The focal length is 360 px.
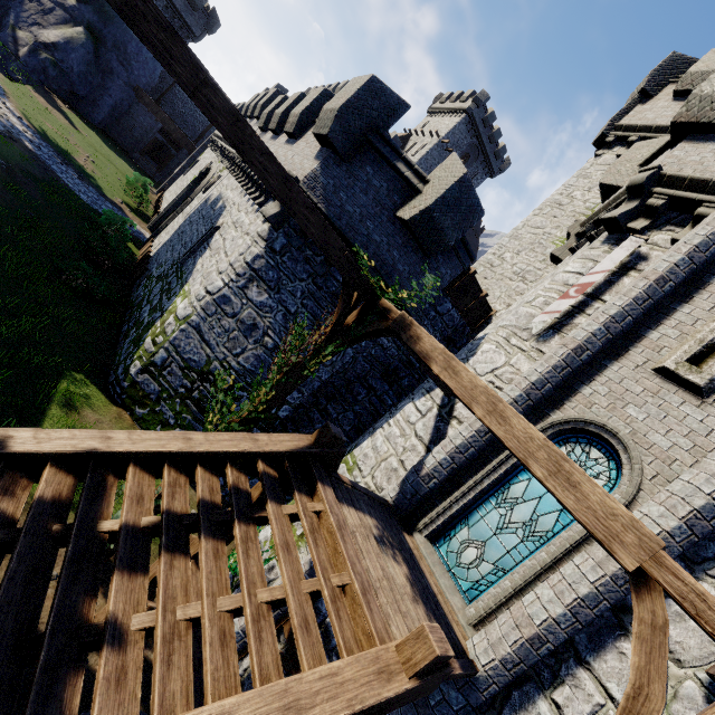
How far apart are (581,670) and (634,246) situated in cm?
787

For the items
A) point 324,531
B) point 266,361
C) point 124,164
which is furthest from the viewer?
point 124,164

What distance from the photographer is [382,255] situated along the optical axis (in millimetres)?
9516

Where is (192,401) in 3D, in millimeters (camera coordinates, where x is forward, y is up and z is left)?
(10695, -1320, 4930)

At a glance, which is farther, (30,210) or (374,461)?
(30,210)

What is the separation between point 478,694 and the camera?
5.13 metres

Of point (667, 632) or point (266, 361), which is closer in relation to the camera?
point (667, 632)

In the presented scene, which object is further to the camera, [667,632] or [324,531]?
[324,531]

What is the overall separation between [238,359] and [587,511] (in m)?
9.37

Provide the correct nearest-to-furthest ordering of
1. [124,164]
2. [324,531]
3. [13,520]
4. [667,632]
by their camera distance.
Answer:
[667,632] → [13,520] → [324,531] → [124,164]

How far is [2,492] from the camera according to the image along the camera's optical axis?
359 centimetres

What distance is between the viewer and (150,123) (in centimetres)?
3844

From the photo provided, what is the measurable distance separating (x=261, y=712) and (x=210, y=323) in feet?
31.0

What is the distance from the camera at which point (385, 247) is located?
9.51 m

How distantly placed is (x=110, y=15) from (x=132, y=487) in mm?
50028

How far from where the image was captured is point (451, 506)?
23.5ft

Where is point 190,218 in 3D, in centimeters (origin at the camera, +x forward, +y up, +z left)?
(1888, 734, 882)

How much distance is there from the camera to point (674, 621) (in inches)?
188

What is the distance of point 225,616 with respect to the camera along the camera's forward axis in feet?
11.3

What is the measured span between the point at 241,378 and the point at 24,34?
4288cm

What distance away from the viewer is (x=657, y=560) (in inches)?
103

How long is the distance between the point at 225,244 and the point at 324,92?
6.09 metres

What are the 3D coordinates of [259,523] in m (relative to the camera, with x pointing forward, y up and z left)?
(4.55, -2.11, 1.25)
